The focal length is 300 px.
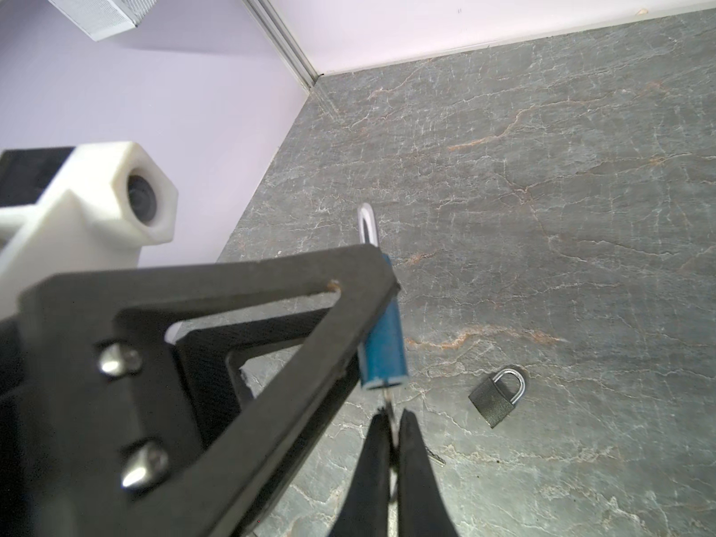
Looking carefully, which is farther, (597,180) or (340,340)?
(597,180)

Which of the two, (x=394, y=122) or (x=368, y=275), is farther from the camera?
(x=394, y=122)

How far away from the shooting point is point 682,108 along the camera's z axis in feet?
0.91

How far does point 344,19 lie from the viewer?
1.908 ft

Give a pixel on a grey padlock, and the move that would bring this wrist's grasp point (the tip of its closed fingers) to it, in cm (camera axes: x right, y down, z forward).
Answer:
(495,396), offset (11.8, 6.2, 17.3)

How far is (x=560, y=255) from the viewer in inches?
11.46

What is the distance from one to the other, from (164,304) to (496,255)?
0.33m

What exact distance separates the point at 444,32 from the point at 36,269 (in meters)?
0.62

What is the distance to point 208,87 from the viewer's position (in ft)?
1.98

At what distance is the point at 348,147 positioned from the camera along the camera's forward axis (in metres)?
0.55

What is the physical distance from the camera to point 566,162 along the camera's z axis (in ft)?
1.06

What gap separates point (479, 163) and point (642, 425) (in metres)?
0.31

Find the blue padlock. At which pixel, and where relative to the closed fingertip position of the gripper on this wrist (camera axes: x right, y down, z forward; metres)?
(384, 343), offset (-0.002, -0.028, -0.011)

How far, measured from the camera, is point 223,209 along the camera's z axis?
65.6 centimetres

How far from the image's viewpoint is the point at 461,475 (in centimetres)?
27.2

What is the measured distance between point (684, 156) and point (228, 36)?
0.75 m

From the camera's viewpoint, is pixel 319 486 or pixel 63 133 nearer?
pixel 319 486

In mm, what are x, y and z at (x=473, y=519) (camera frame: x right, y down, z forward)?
(101, 202, 256)

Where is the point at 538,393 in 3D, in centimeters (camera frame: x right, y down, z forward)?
(16.5, 10.6, 26.1)

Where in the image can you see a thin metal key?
(388, 402)
